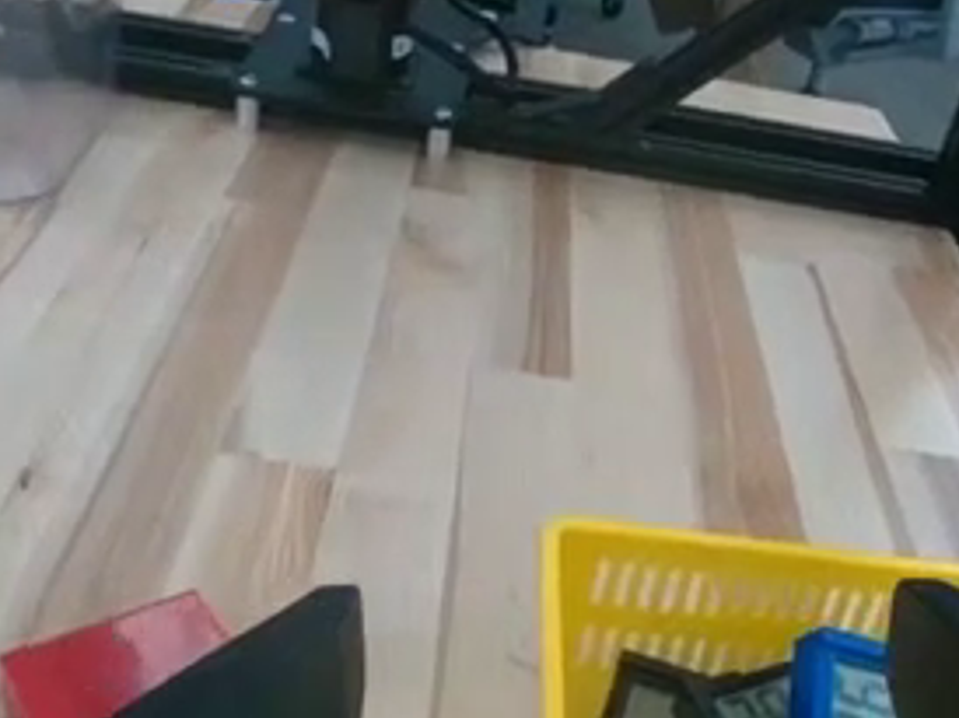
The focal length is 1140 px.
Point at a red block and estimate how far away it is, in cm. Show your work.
Pixel: (78, 674)
Endpoints: (8, 709), (209, 608)
Size in the image = √((209 − 8)² + (709 − 608)²) = 225 px
Real size ≈ 5.7 cm
Distance from the camera = focal length × real size / size in the image = 1140 × 5.7 / 225 = 28.9 cm
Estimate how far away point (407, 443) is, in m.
0.440
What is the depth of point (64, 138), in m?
0.539
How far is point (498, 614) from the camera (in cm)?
37.9
